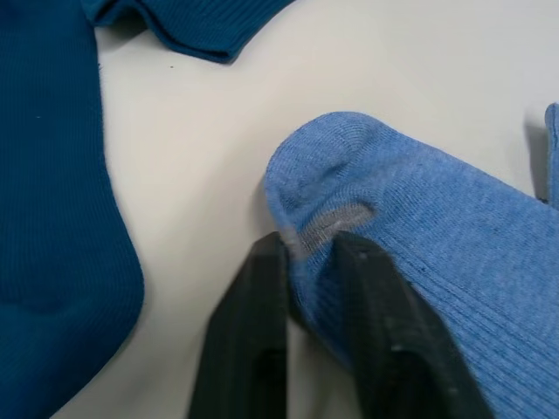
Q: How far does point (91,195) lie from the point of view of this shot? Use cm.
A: 10.4 centimeters.
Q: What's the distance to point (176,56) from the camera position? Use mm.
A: 149 millimeters.
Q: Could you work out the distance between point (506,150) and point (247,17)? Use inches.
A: 4.9 inches.
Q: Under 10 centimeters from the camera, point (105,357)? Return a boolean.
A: True
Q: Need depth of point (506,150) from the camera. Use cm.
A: 13.0 centimeters.
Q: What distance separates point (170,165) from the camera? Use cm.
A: 11.7 centimeters.
